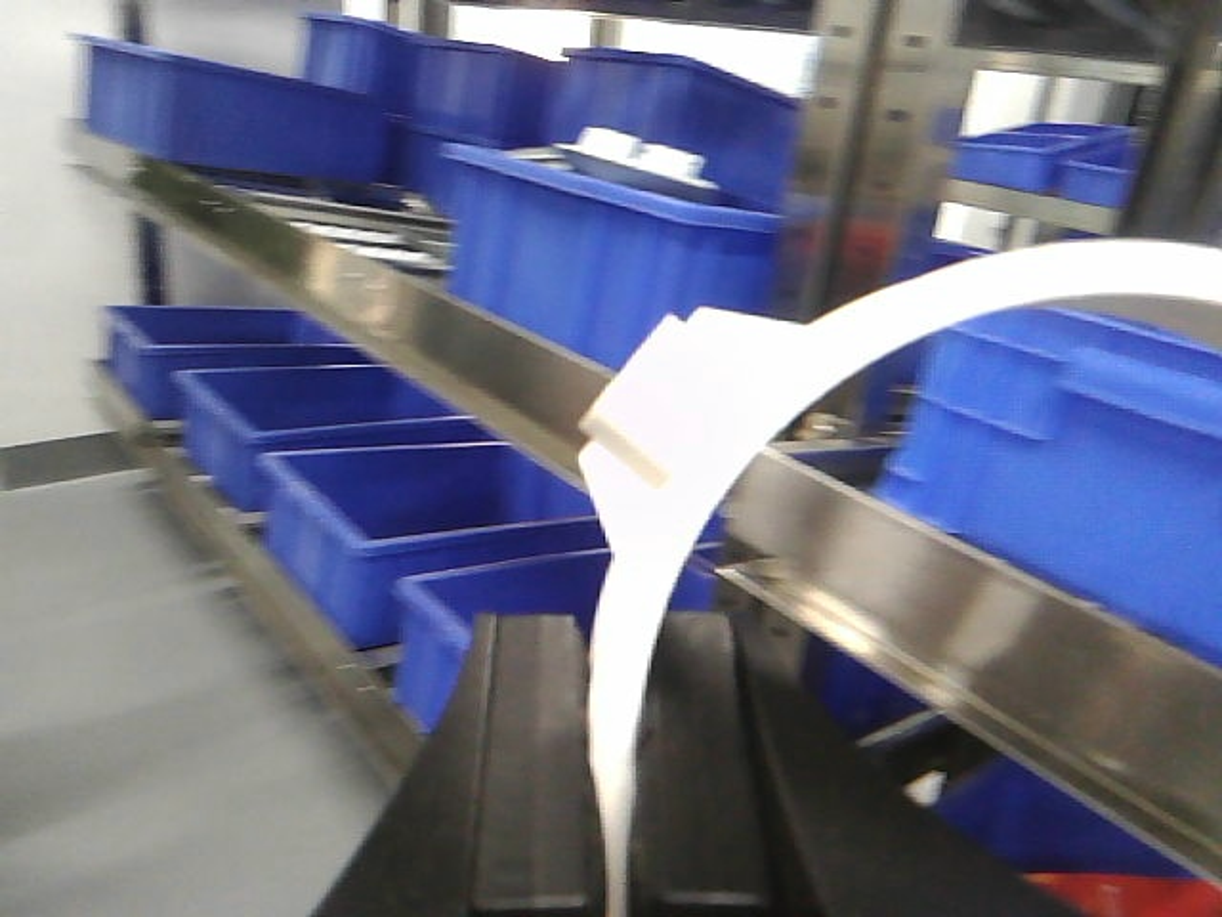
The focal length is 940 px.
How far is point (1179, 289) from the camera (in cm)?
10.4
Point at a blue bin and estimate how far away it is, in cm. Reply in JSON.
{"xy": [583, 258], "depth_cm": 84.7}
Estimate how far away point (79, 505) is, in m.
2.250
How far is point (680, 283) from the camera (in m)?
0.798
